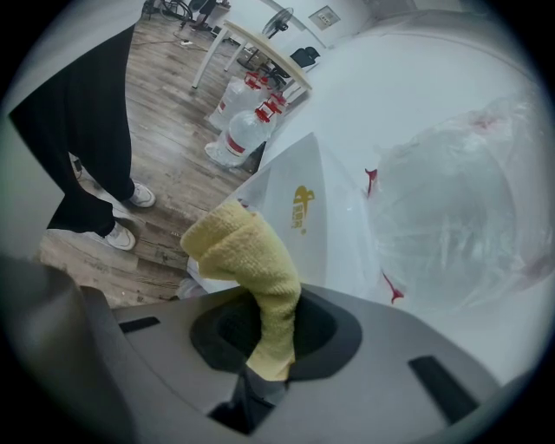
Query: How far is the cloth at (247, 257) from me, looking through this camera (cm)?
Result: I'd say 7.3 cm.
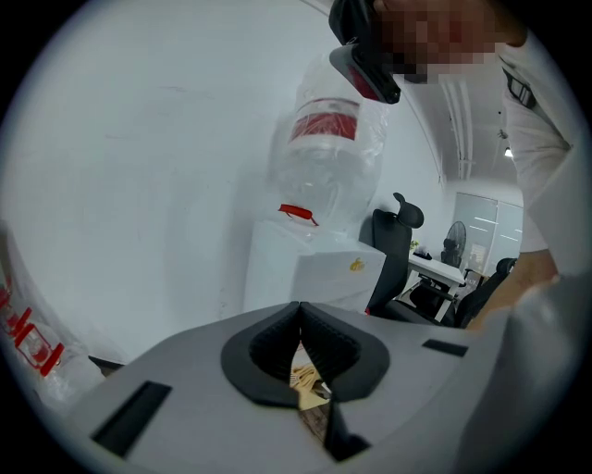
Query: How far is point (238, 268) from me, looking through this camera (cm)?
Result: I'd say 42.4 cm.
